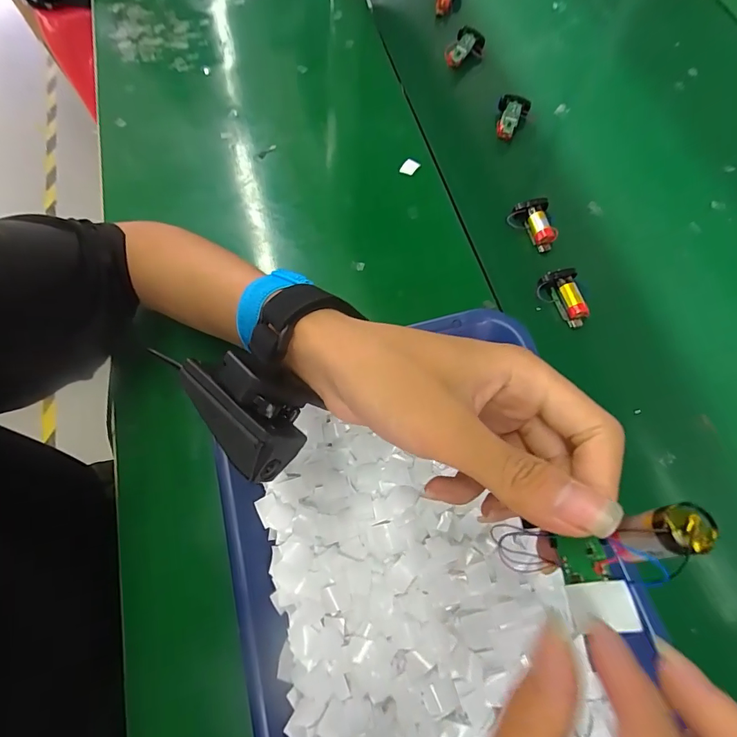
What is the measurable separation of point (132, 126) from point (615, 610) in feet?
1.923

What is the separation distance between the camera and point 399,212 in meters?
0.430

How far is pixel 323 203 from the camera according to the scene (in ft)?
1.435

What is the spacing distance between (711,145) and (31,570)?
68.8cm

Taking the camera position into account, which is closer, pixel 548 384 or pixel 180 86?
pixel 548 384

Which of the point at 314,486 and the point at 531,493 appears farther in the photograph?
the point at 314,486

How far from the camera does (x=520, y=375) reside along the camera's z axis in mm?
172

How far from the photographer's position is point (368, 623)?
281 mm

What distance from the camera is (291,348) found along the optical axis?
20.5 cm

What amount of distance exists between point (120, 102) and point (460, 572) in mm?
585

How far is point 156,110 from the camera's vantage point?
47.9cm

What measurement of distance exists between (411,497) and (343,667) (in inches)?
4.51

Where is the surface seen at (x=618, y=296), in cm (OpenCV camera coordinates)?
(23.9, -7.0, 41.2)

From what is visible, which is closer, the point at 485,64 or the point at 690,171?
the point at 690,171

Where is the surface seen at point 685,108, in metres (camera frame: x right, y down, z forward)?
(0.347, -0.284, 0.469)

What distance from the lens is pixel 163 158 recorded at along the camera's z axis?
450 mm

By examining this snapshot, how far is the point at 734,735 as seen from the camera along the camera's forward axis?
0.105 m

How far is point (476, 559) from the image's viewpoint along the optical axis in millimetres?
292

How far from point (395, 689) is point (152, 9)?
0.770 metres

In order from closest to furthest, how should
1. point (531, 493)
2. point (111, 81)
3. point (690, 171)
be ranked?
point (531, 493) → point (690, 171) → point (111, 81)

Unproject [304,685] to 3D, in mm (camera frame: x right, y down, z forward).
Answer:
(-39, 195, 264)

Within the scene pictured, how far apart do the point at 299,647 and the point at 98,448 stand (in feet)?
1.059

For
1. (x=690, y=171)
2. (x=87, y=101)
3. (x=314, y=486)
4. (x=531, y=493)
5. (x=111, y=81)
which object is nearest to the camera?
(x=531, y=493)
